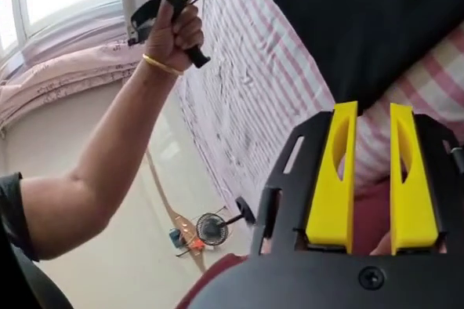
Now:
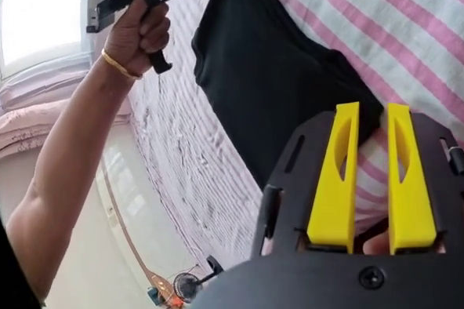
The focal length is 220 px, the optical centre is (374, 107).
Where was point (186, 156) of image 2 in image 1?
[226, 82]
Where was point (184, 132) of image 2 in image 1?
[228, 52]
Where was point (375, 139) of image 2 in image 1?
out of view
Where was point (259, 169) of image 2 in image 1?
[332, 53]
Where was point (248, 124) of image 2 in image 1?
out of view
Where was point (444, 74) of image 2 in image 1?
out of view
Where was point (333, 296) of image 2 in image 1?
on the gripper
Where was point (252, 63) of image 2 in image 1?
out of view
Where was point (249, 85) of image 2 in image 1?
out of view
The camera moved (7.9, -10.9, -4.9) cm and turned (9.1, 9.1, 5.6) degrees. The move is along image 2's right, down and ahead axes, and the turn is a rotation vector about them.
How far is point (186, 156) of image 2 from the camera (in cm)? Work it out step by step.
In image 1: (226, 82)
Lens distortion: too large to triangulate
Depth by eye ≈ 59.2 cm
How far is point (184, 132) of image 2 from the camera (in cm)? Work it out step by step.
In image 1: (228, 52)
Lens distortion: too large to triangulate
Depth by eye ≈ 53.4 cm
